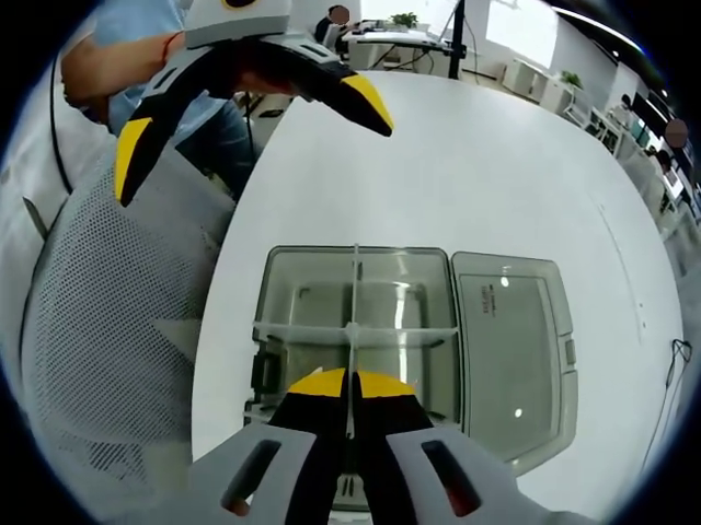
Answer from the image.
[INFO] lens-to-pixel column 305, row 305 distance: 0.174 metres
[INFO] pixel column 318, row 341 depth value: 0.152 metres
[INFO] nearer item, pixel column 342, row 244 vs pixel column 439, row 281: pixel column 439, row 281
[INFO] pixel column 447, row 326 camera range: 0.132 metres
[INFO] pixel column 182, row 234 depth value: 0.190 metres
